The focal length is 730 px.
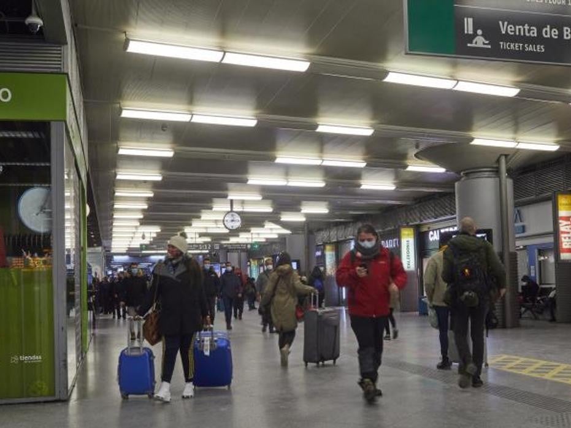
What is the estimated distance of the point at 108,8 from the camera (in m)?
7.85

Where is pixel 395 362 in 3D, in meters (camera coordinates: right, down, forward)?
(1.45, 1.95, 9.52)

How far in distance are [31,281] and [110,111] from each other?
567 centimetres

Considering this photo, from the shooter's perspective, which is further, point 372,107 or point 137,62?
point 372,107

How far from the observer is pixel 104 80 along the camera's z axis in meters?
10.4

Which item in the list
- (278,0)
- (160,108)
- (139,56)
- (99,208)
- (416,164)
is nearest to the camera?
(278,0)

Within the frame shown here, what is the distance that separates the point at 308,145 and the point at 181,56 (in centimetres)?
666

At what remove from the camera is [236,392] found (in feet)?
24.0

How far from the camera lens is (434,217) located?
78.5 feet

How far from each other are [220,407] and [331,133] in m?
8.53

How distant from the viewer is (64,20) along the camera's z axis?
652 centimetres

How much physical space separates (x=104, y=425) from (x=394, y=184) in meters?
16.4

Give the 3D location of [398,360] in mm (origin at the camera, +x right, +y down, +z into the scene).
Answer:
(1530, 1971, 9746)

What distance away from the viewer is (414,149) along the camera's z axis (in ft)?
53.1

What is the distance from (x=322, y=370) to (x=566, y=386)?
9.77 ft

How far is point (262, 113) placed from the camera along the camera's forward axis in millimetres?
12455

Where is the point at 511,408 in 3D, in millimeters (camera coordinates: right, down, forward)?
(1917, 1649, 6125)

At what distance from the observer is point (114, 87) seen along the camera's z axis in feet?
35.3

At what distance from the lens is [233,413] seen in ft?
20.4

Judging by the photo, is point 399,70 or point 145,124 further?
point 145,124

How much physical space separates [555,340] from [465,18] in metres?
8.64

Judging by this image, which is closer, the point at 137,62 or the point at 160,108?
the point at 137,62

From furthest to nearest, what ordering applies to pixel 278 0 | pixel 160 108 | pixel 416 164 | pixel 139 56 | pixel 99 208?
pixel 99 208 → pixel 416 164 → pixel 160 108 → pixel 139 56 → pixel 278 0
